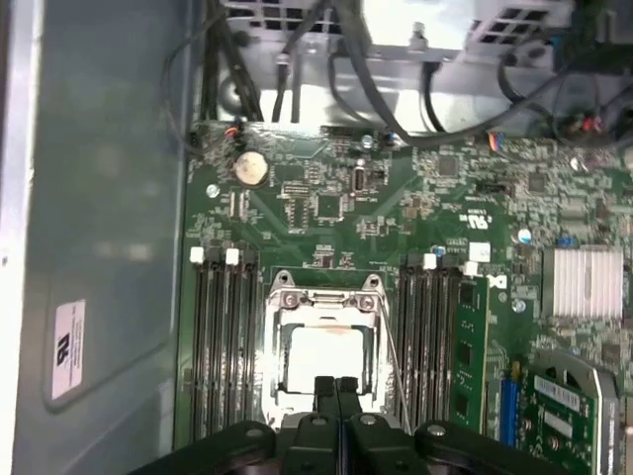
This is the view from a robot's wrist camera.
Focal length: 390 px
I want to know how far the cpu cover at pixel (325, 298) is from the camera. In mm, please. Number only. 237
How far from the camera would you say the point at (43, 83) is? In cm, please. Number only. 9.7
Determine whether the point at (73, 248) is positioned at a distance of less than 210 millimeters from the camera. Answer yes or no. yes
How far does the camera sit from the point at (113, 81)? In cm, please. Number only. 14.2
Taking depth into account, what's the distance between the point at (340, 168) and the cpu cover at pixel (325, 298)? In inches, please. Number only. 3.2
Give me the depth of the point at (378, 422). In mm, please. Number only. 112
